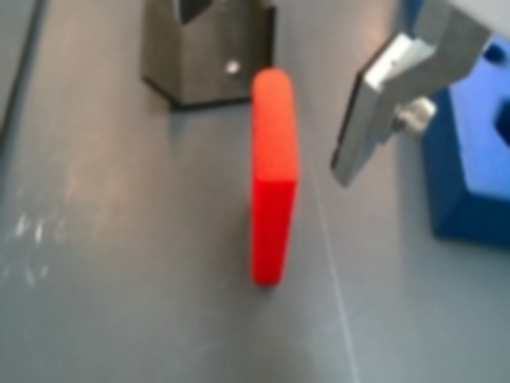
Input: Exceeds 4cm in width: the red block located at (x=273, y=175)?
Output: No.
